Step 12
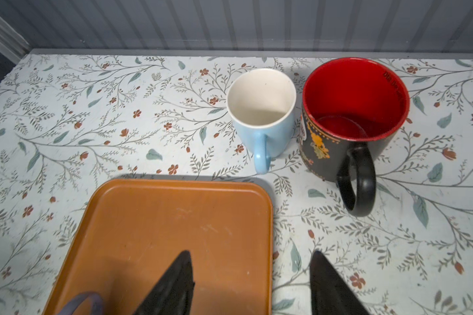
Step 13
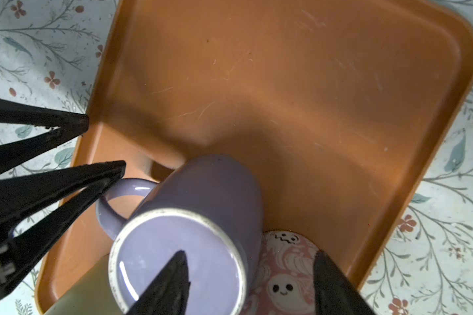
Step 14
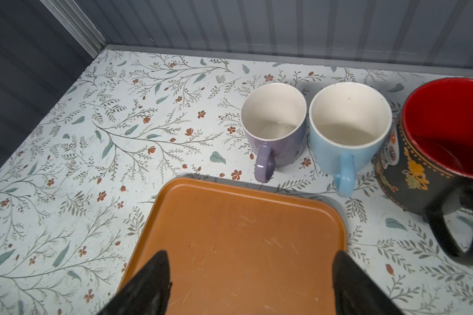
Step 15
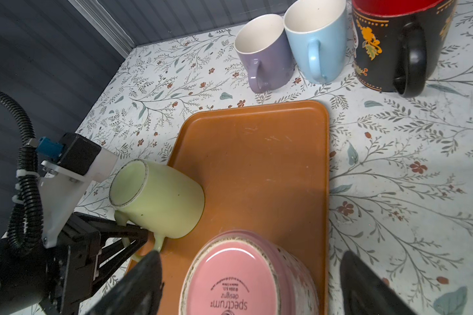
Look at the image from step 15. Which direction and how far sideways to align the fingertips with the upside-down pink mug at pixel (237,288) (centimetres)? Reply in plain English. 0.8 cm left, roughly.
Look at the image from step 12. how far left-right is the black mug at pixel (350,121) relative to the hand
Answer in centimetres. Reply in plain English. That's 15.0 cm right.
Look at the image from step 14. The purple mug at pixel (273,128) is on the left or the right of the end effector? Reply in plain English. For the purple mug at pixel (273,128), it's right.
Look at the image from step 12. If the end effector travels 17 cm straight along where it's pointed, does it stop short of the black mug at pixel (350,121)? Yes
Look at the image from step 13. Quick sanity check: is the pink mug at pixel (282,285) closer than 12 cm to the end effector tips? Yes
